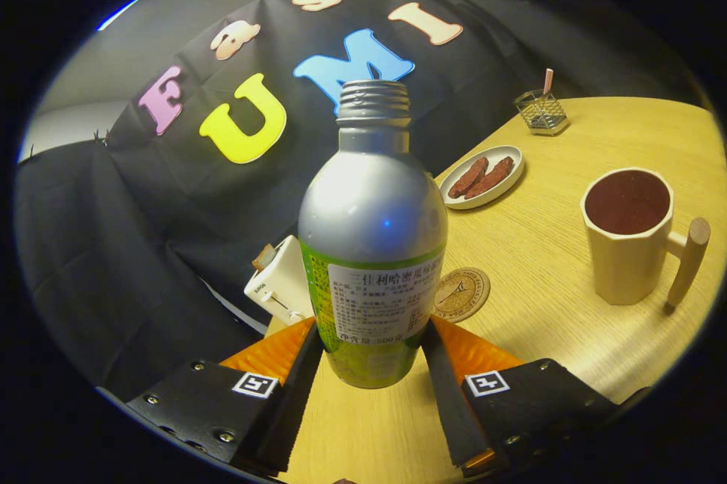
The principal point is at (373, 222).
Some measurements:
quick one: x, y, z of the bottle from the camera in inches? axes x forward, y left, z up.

[3.1, 0.0, -0.1]

